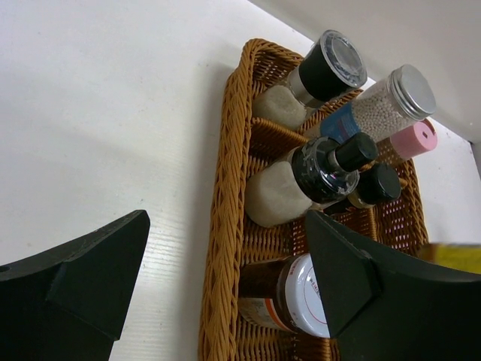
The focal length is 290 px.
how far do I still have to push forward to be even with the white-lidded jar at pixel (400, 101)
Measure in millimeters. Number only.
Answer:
161
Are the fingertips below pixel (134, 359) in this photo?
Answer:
no
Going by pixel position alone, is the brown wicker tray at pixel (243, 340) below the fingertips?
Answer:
yes
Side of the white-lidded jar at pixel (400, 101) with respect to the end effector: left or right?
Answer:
right
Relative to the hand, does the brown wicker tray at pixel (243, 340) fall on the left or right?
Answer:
right
